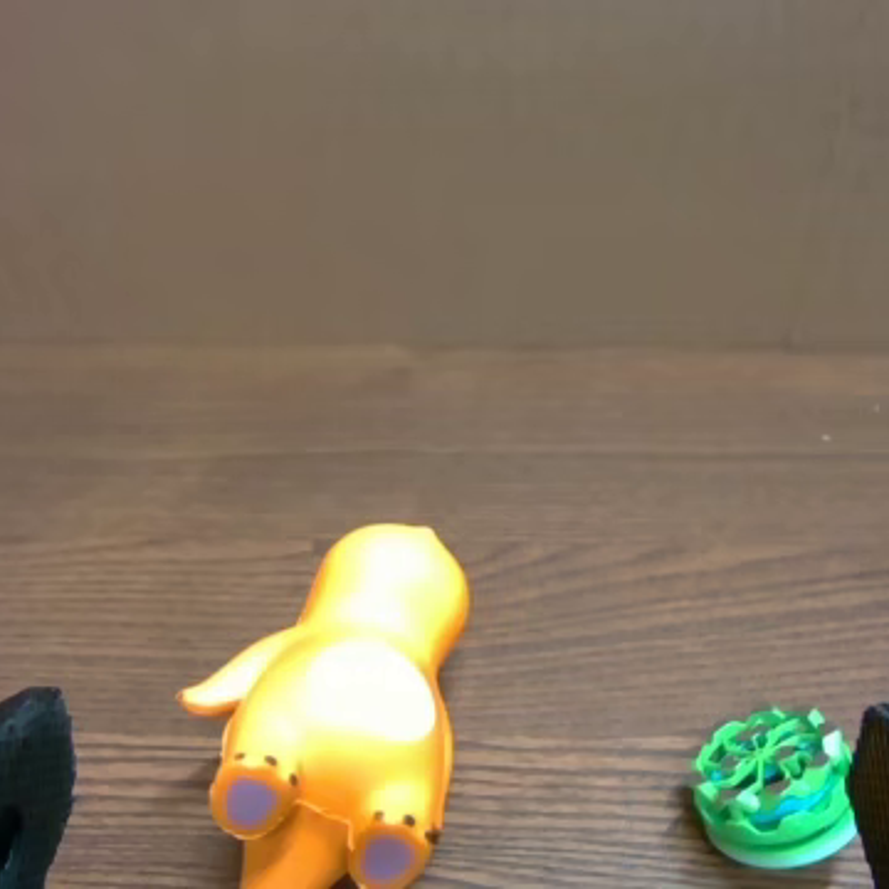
Query: Gripper-to-green disc toy at <774, 761> alignment offset, please. No need to be exact. Say it as you would aloud.
Result: Ten centimetres right, twelve centimetres down.
Query: Gripper-to-orange plush toy at <329, 788> alignment offset, please. No need to be exact. Say it as you would aloud.
Result: Four centimetres left, ten centimetres down.
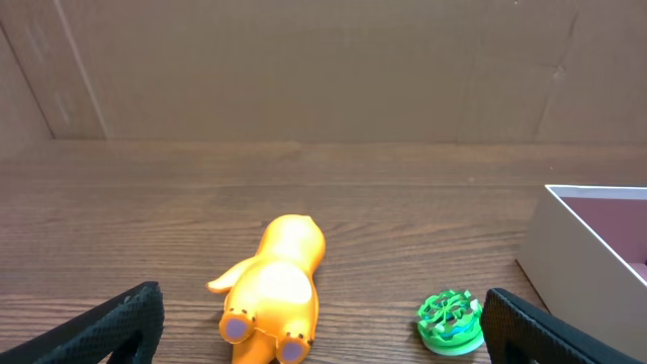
Query: Gripper-to-orange toy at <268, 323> alignment offset, please. No need to be exact. Say it as you would aloud.
Result: Four centimetres left, eleven centimetres down.
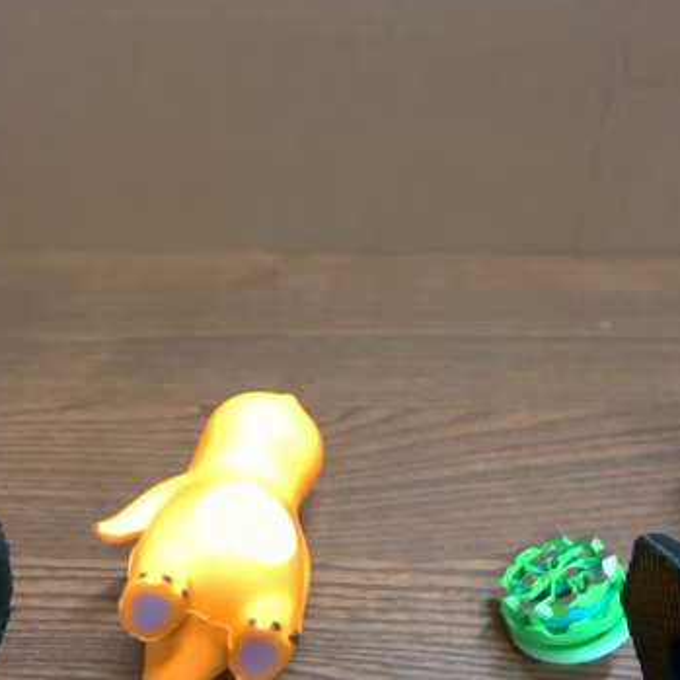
Query: Gripper-to-orange toy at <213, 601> alignment offset, please. No need to be exact. Say it as you would aloud.
Result: Four centimetres left, eleven centimetres down.
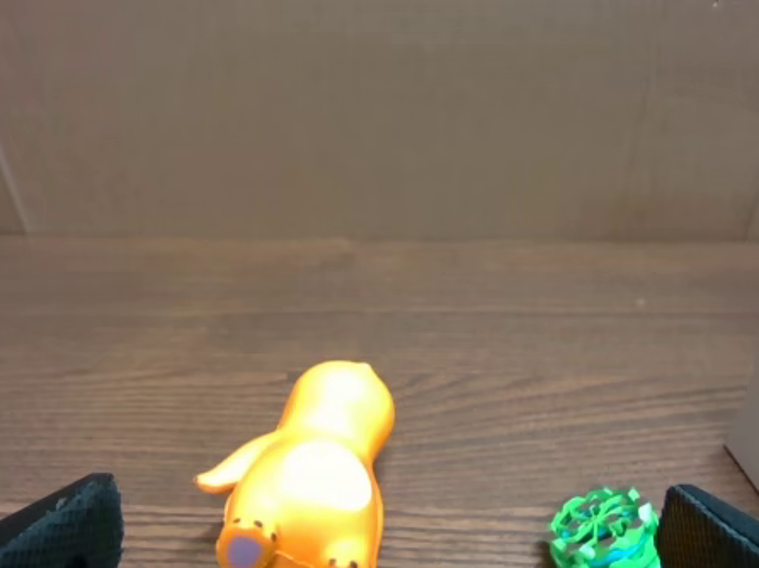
Query: Gripper-to-green disc toy at <604, 524> alignment offset, please. No need to be exact. Say it as you would aloud.
Result: Ten centimetres right, twelve centimetres down.
